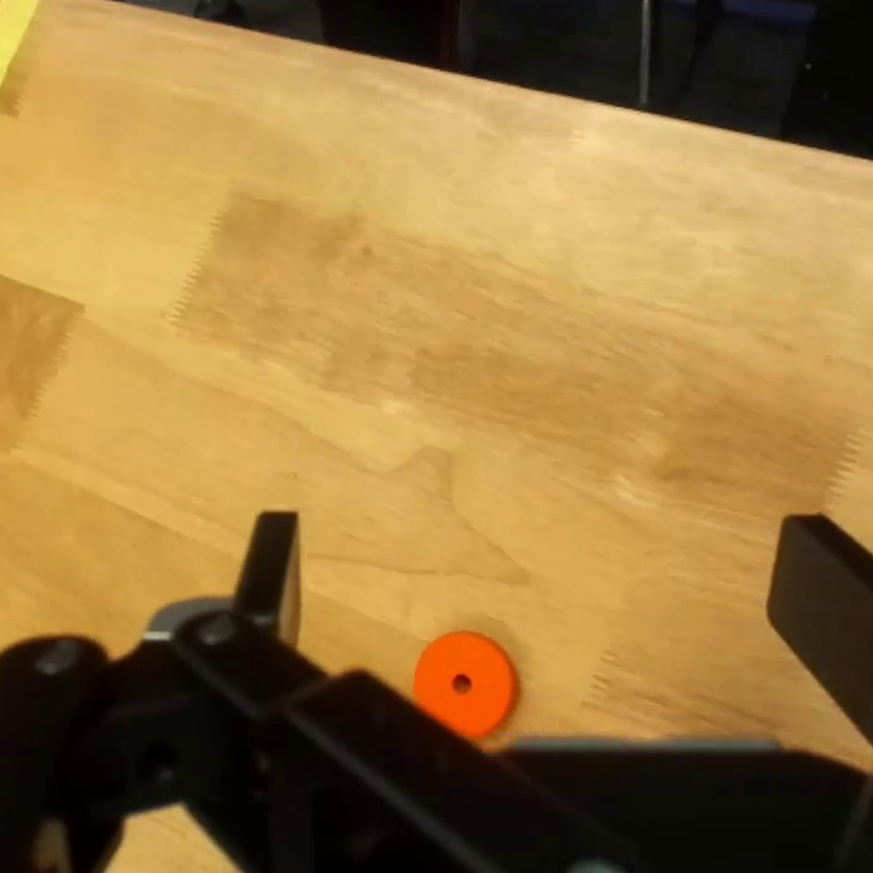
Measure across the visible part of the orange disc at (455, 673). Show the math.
Physical size ≈ 3.7 cm
Edge pixels: (423, 651), (510, 711)
Size in pixels = √((510 - 423)² + (711 - 651)²) = 106 px
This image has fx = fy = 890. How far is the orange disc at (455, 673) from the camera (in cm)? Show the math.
Depth = focal length · physical size / size in pixels = 890 · 3.7 / 106 = 31.1 cm
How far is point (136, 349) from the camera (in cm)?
39.6
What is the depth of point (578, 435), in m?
0.334
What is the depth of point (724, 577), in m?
0.310
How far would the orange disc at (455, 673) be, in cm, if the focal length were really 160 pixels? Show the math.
Depth = focal length · physical size / size in pixels = 160 · 3.7 / 106 = 5.6 cm
